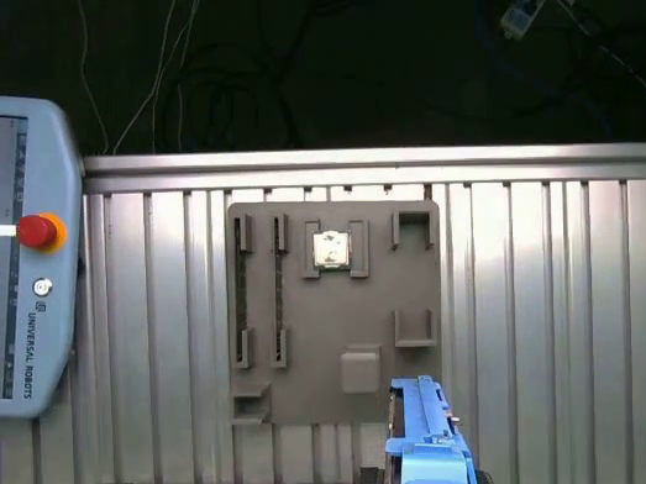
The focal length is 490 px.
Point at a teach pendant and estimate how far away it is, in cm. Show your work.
Pixel: (31, 310)
Edge pixels: (41, 100), (41, 413)
Span in pixels = 413 - 100 = 313 px
True span: about 28.7 cm
Depth = focal length * true span / span in pixels = 490 * 28.7 / 313 = 44.9 cm
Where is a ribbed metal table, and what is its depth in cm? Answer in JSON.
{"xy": [593, 347], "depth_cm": 49.2}
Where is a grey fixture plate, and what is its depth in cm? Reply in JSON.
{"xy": [335, 310], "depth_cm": 47.4}
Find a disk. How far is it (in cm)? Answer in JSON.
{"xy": [426, 474], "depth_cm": 12.6}
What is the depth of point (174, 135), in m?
1.297
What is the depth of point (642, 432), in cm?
49.4
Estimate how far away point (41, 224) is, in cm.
42.3
